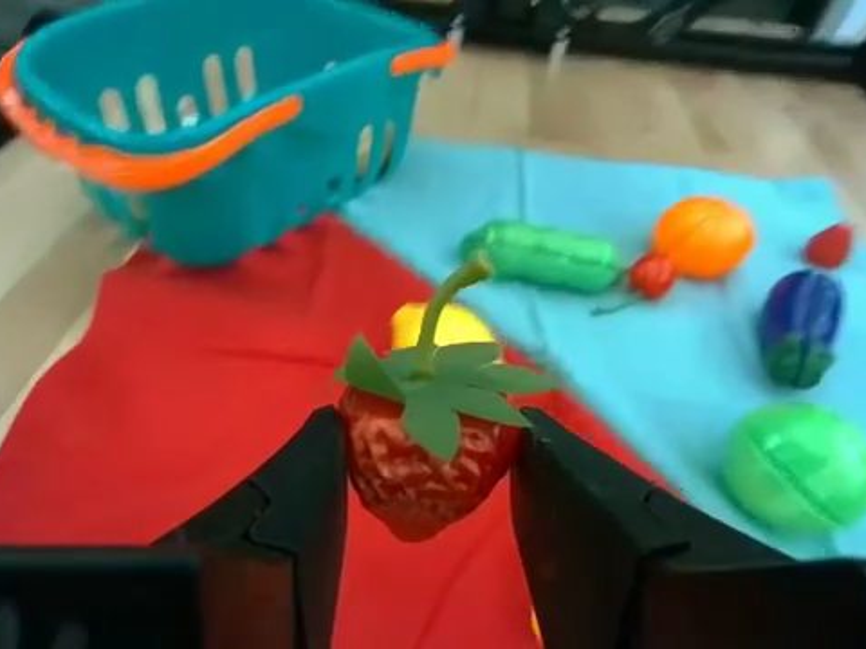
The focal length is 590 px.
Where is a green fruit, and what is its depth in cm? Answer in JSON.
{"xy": [801, 469], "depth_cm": 20.9}
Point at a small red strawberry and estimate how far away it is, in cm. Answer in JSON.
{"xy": [829, 246], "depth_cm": 34.8}
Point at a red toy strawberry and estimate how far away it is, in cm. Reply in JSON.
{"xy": [428, 413], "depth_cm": 9.1}
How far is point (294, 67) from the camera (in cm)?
42.3
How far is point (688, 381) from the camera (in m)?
0.28
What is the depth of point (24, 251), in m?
0.33
